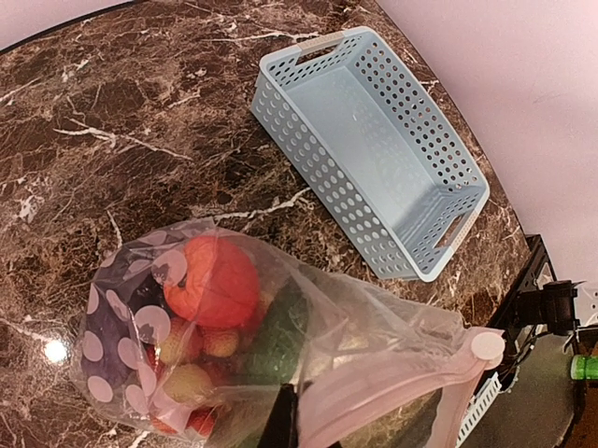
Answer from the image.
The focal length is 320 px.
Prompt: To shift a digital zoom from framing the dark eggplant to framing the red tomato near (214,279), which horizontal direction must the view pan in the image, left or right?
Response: Right

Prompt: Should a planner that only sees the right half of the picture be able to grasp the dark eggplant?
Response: No

